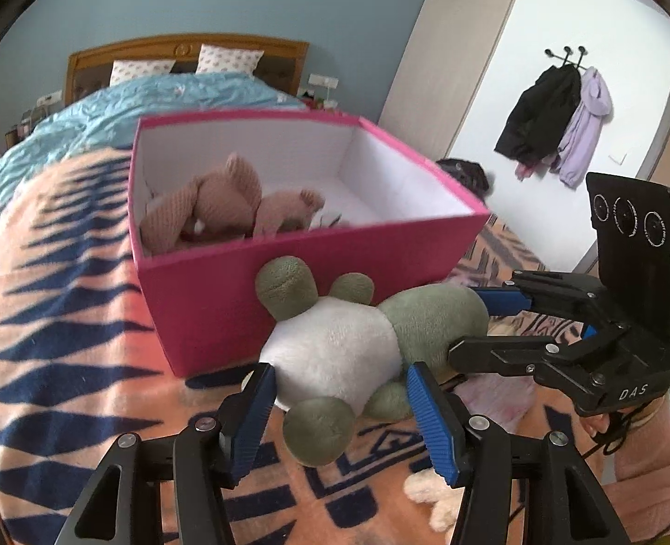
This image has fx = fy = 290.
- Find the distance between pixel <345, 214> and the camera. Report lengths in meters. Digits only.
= 0.357
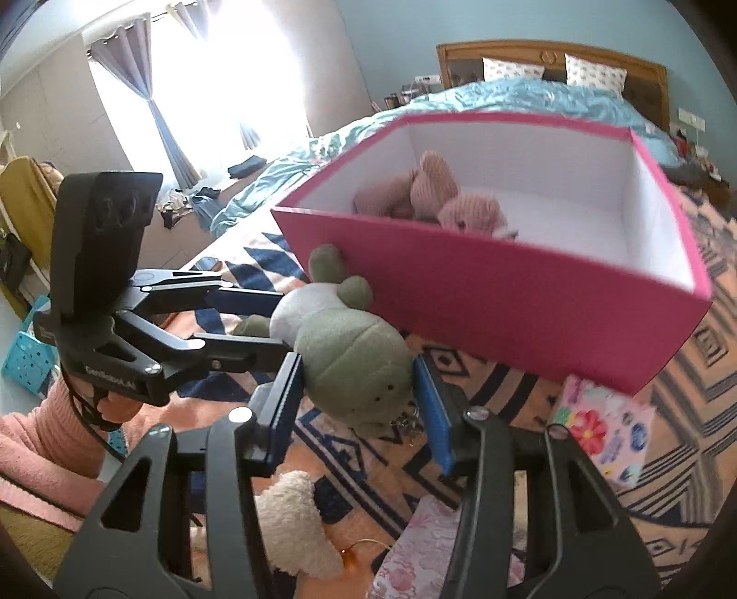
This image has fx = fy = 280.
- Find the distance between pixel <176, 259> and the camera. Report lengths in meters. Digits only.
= 1.768
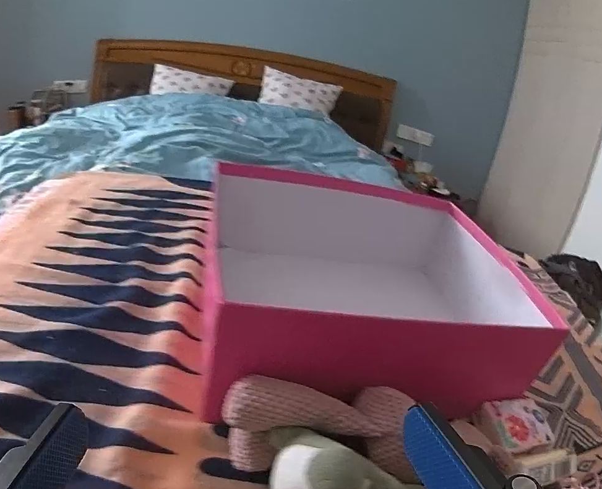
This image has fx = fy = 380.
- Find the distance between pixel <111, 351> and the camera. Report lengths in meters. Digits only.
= 0.257
